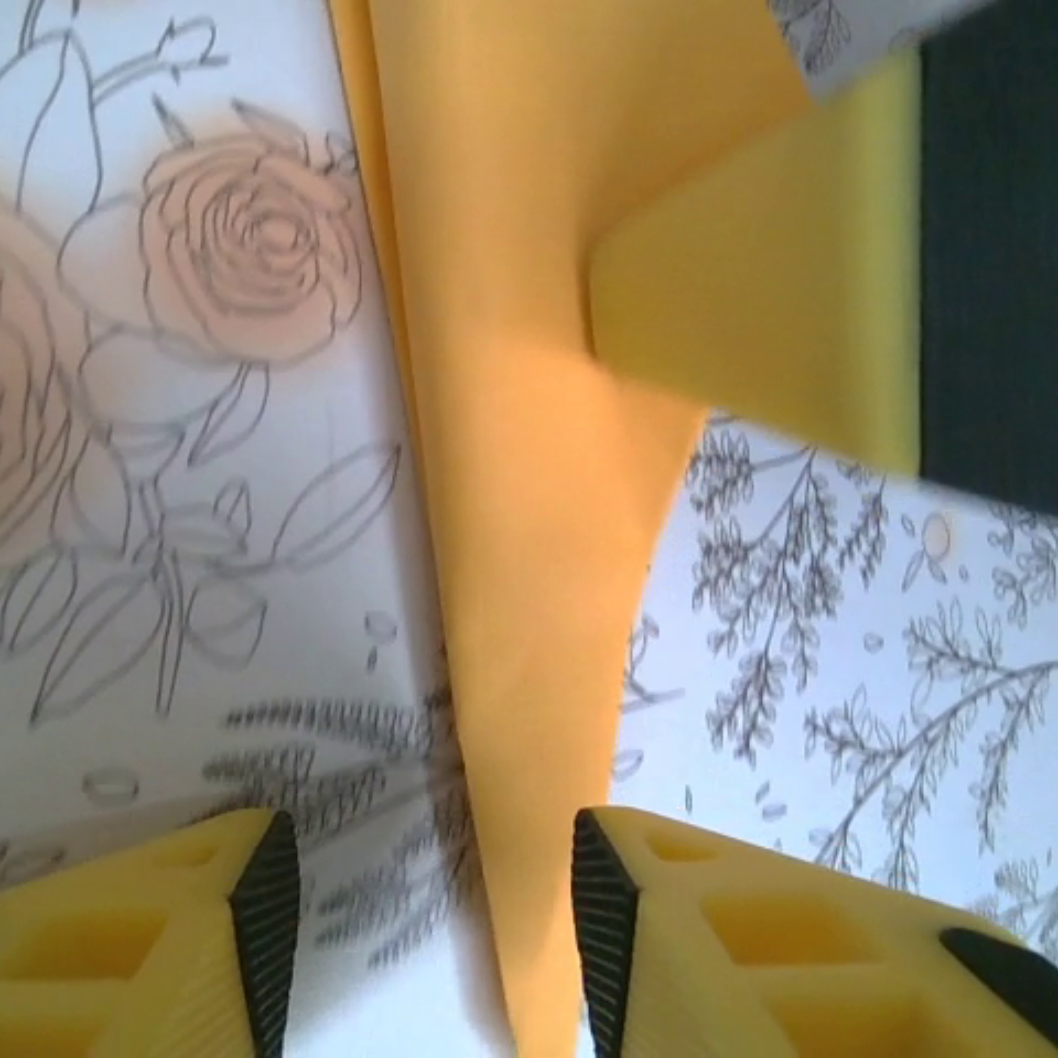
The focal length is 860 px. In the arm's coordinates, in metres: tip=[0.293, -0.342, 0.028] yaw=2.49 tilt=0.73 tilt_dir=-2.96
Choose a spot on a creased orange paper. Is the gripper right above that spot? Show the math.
Creased orange paper: pixel (516, 122)
Spot straight below the gripper: (385, 820)
Error right in the picture: about 0.010 m
Error up in the picture: about 0.082 m
Picture right, in the arm's axes = (cos(yaw), sin(yaw)) = (cos(2.49), sin(2.49)) = (-0.795, 0.606)
Picture up, in the arm's axes = (-sin(yaw), cos(yaw)) = (-0.606, -0.795)
Move = error right * picture right + error up * picture up = 0.010 * (-0.795, 0.606) + 0.082 * (-0.606, -0.795) = (-0.058, -0.059) m
New position = tip + move = (0.293, -0.342) + (-0.058, -0.059) = (0.235, -0.401) m
Length of the move = sqrt((-0.058)^2 + (-0.059)^2) = 0.083 m
Lined up (within 0.02 m)? 0.083 >= 0.02, so no
